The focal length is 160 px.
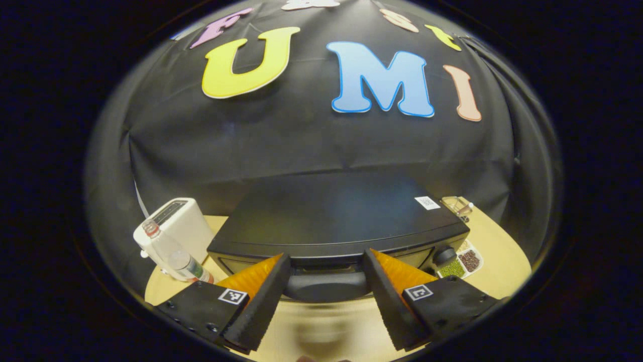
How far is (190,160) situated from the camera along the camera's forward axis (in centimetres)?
41.9

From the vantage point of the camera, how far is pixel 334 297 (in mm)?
118

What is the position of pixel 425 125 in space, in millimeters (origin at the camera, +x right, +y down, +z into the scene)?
(334, -216, 411)

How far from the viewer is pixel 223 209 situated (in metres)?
0.54

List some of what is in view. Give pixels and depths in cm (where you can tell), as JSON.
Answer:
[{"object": "dark door handle", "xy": [326, 284], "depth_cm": 11.4}, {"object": "plastic bottle", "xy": [173, 254]}, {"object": "black electric oven", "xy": [331, 216], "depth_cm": 19.9}, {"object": "white toaster", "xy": [176, 223]}]

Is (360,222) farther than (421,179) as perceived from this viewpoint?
No

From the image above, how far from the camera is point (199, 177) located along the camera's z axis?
45.4 cm

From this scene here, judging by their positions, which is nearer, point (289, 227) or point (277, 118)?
point (289, 227)

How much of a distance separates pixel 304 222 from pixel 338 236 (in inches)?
1.92

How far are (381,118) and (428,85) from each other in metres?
0.25

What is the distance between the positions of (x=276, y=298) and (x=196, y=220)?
38.5 cm

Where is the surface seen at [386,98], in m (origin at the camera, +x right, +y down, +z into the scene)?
(0.188, -0.285, 0.379)

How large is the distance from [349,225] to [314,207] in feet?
0.21

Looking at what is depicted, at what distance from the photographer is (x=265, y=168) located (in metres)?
0.47

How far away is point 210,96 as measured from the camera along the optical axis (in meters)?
0.33

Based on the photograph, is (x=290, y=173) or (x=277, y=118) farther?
(x=290, y=173)

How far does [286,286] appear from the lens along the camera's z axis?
0.11 m

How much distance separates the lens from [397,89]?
364mm
